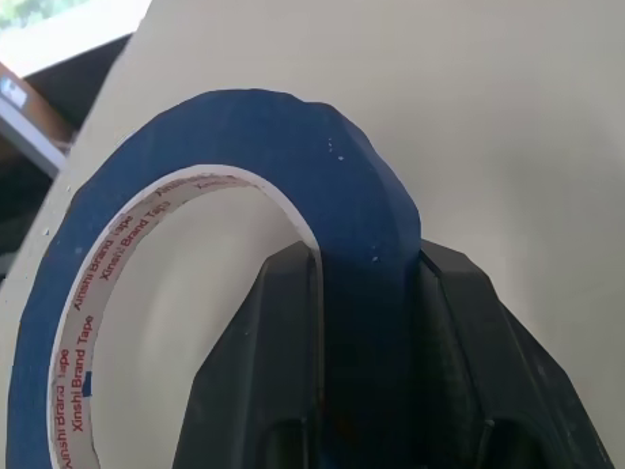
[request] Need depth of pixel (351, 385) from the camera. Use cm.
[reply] ~7.7 cm
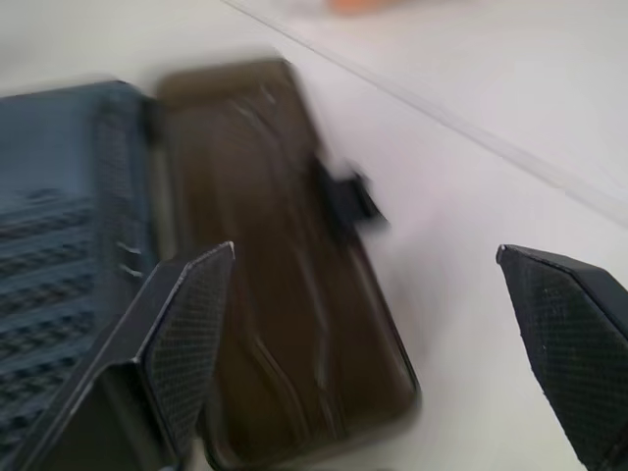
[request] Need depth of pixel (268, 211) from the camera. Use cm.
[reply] ~17.6 cm
